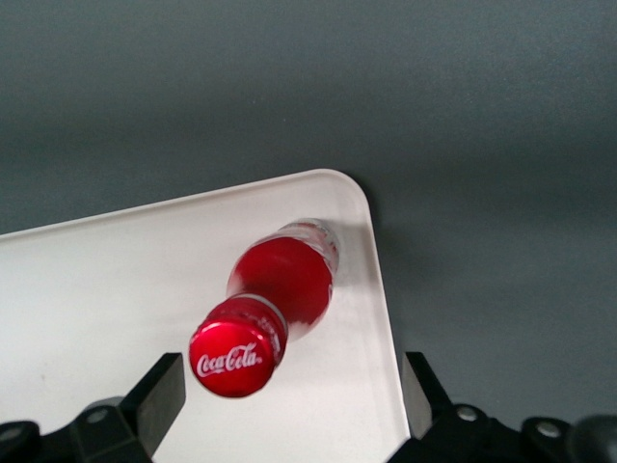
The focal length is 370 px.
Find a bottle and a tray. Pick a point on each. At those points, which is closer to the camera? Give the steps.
Bottle: at (281, 280), depth ≈ 15.8 cm
Tray: at (108, 291), depth ≈ 30.6 cm
Compare the depths: 15.8 < 30.6
Answer: bottle
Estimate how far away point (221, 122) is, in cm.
28.2
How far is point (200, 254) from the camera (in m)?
0.295
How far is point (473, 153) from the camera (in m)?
0.270
